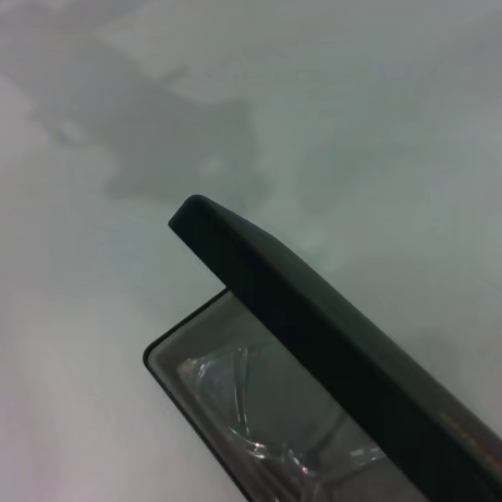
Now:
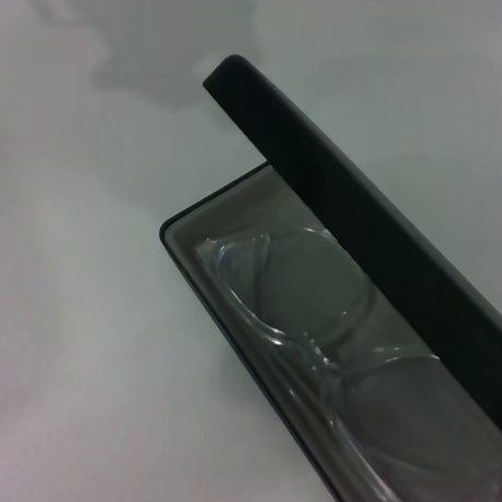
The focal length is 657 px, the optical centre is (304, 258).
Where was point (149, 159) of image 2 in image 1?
[131, 288]
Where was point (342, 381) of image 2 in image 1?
[323, 486]
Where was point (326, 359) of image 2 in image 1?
[304, 469]
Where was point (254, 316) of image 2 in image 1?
[235, 433]
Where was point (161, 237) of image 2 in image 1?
[145, 362]
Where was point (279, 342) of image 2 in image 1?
[261, 456]
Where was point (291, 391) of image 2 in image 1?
[277, 500]
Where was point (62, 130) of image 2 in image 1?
[49, 269]
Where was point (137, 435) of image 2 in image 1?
out of view
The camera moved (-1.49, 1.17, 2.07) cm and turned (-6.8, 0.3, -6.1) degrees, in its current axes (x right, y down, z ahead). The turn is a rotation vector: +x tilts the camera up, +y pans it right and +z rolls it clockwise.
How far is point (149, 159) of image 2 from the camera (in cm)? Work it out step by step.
Match in image 1: (131, 288)
Lens distortion: small
Without the rotation = (131, 288) rotated by (6.8, -0.3, 6.1) degrees = (129, 191)
Disparity in y = 191 - 159 = 32 px
Pixels from centre = 191 - 258 = -67 px
Depth = (focal length · move down - pixels from centre · move ahead) / disparity = (657 · 1.17 - (-67) · 2.07) / 32 = (768.69 - (-138.69)) / 32 = 907.38 / 32 = 28.4 cm
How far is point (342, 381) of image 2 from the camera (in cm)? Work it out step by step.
Match in image 1: (323, 486)
Lens distortion: small
Without the rotation = (323, 486) rotated by (6.8, -0.3, 6.1) degrees = (300, 402)
Disparity in x = 300 - 342 = -42 px
Pixels from centre = 300 - 304 = -4 px
Depth = (focal length · move right - pixels from centre · move ahead) / disparity = (657 · (-1.49) - (-4) · 2.07) / (-42) = (-978.93 - (-8.28)) / (-42) = -970.65 / (-42) = 23.1 cm
